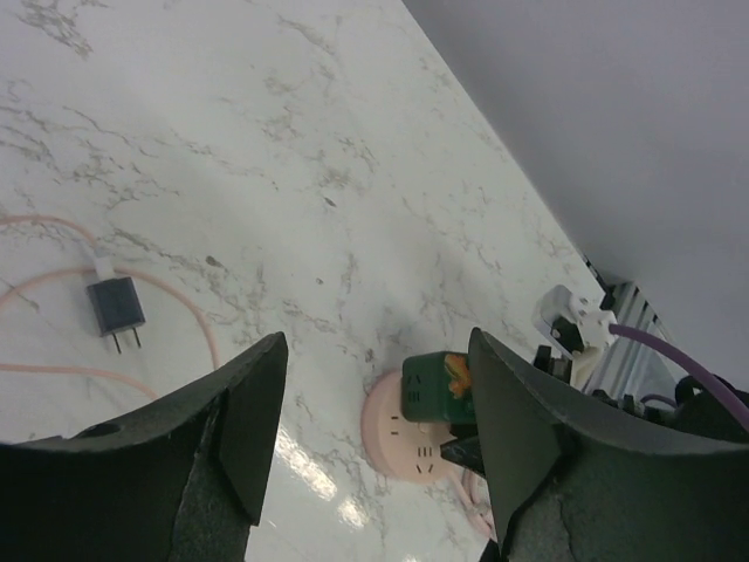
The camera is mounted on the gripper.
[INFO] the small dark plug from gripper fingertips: 23.4 centimeters.
